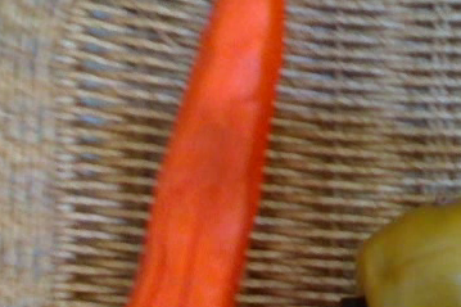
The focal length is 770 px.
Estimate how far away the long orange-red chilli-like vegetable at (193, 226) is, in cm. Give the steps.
Actual size: about 2.8 cm
Opposite edges: (150, 214), (247, 242)
Size in the image = sqrt((247 - 150)^2 + (242 - 214)^2) = 101 px
Depth = focal length * actual size / size in the image = 770 * 2.8 / 101 = 21.3 cm
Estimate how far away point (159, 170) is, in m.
0.244
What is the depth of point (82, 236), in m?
0.245
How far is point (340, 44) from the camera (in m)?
0.241
